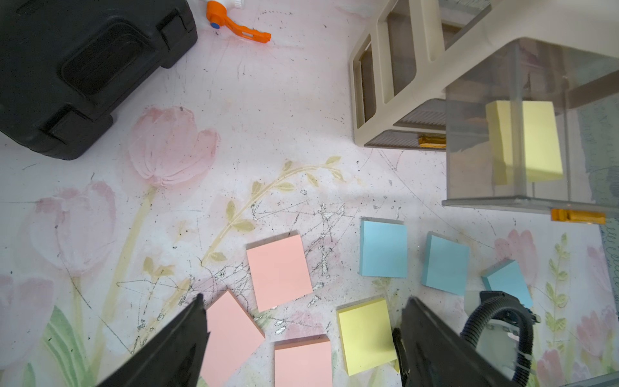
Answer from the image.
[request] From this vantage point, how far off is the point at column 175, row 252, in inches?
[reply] The depth is 10.9 in.
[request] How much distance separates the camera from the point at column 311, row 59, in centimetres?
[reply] I'd say 36.7 cm.
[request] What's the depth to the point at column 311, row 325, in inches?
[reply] The depth is 12.0 in.
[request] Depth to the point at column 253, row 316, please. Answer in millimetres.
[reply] Its depth is about 288 mm.
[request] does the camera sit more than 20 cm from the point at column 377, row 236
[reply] yes
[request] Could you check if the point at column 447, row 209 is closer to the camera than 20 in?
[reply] yes
